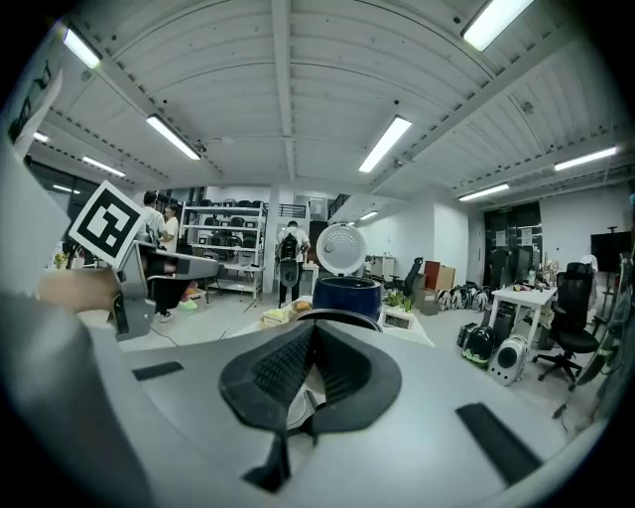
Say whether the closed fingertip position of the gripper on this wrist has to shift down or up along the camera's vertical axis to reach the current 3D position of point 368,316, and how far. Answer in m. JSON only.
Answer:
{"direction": "down", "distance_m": 0.192}

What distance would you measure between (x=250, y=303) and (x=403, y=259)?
13.012 feet

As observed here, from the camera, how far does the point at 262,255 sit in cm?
340.3

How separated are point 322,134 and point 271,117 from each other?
814 mm

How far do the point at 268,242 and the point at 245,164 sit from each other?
1.860 metres

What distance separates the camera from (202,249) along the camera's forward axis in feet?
10.322

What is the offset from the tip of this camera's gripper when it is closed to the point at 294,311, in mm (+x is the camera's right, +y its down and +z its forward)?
(-99, 244, 567)

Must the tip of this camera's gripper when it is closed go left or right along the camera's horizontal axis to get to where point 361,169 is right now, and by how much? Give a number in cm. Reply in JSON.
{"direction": "right", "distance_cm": 74.2}

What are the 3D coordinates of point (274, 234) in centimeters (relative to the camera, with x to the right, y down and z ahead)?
(-99.1, -32.1, 342.3)

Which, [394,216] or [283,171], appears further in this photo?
[394,216]

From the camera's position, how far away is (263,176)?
3385 mm

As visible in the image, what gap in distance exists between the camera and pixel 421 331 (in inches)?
20.81

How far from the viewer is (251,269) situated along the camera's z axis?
2512 mm

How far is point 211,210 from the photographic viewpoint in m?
3.021

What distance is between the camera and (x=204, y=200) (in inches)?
119.49

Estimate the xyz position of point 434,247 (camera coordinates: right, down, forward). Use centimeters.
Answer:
(264.6, -1.7, 286.9)

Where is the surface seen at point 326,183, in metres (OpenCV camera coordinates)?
(0.258, -1.637, 3.569)

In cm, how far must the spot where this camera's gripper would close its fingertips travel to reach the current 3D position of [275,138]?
254.3

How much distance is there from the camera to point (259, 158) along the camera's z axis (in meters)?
2.688

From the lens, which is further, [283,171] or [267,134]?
[283,171]

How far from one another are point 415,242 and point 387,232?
4.304ft

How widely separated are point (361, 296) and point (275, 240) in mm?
3155

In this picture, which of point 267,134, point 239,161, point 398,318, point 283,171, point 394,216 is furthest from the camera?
point 394,216

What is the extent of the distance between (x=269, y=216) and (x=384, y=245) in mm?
3738

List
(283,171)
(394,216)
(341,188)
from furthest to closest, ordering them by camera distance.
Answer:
(394,216), (341,188), (283,171)

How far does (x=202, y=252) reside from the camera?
3109mm

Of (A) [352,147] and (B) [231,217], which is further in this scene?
(B) [231,217]
